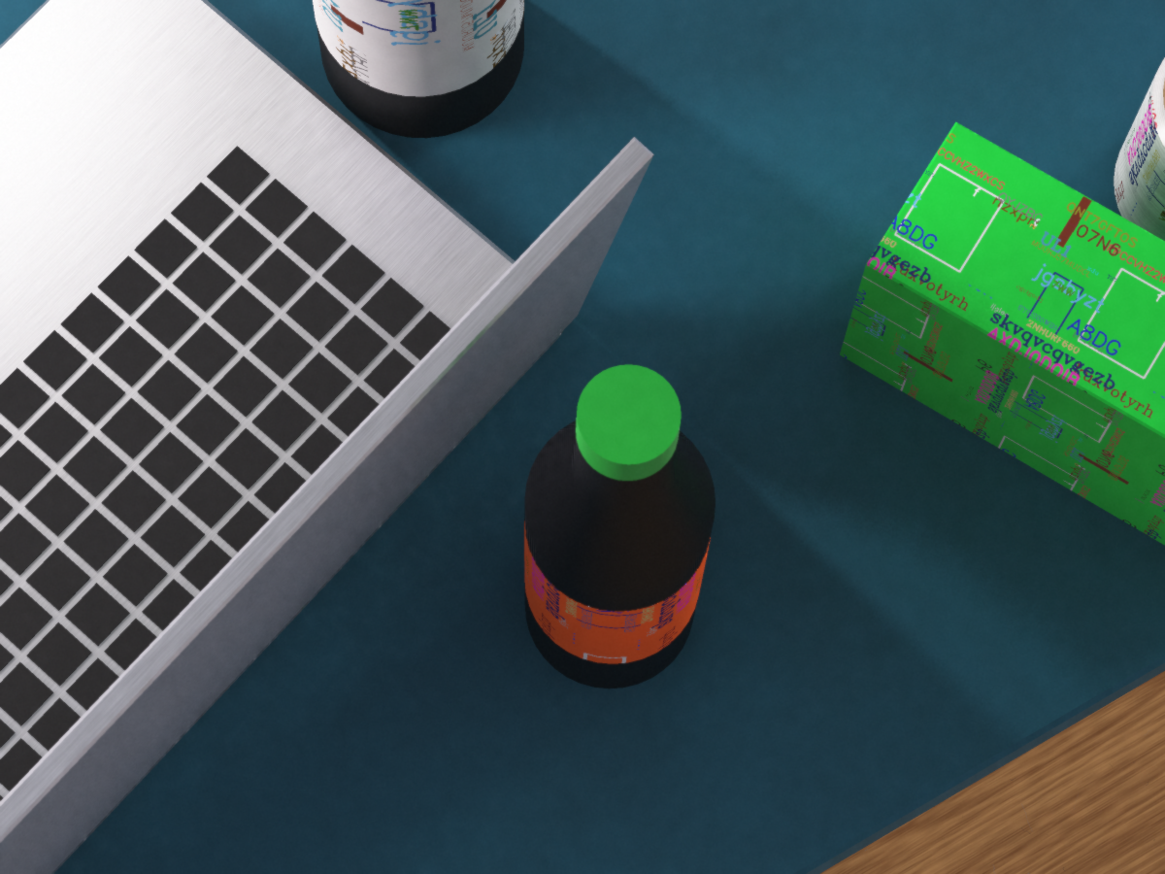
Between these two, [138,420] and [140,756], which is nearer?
[140,756]

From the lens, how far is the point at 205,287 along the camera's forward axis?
118.6 centimetres

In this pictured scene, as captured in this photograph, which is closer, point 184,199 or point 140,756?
point 140,756

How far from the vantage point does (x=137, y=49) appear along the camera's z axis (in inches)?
47.77

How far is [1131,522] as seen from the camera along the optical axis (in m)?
1.18

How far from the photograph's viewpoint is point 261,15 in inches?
48.46

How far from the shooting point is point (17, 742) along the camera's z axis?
1138 mm

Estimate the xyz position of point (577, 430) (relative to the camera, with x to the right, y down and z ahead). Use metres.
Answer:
(-0.002, -0.002, 0.953)

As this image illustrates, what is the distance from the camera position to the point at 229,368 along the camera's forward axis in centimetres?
117.9

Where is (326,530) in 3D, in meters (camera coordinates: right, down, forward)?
(-0.080, 0.029, 1.027)

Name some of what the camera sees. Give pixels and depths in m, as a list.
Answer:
- bottle (616, 533): 1.001 m

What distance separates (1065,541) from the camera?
1.18 m

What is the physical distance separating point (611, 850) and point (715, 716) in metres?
0.06

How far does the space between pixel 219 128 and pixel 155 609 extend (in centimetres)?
18.1

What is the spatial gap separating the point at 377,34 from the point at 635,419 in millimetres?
244

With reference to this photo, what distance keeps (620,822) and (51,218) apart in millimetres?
300

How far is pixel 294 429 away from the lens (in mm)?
1171
